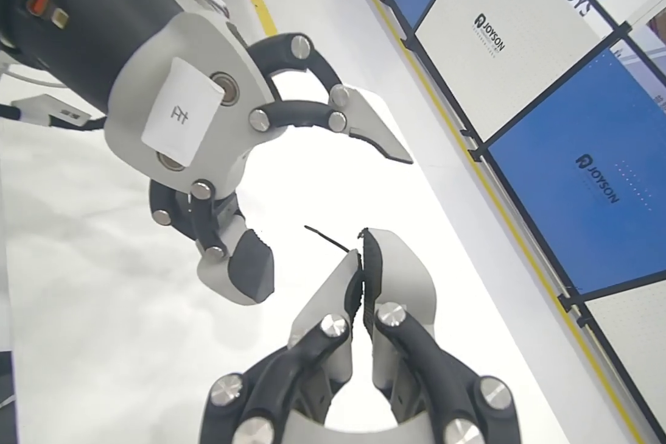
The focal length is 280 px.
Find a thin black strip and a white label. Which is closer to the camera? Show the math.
Thin black strip: pixel (613, 36), depth ≈ 158.2 cm
White label: pixel (189, 99), depth ≈ 11.1 cm
Depths: 11.1 < 158.2
Closer: white label
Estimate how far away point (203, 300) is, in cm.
25.8
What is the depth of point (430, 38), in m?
2.330
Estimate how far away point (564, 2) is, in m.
1.699
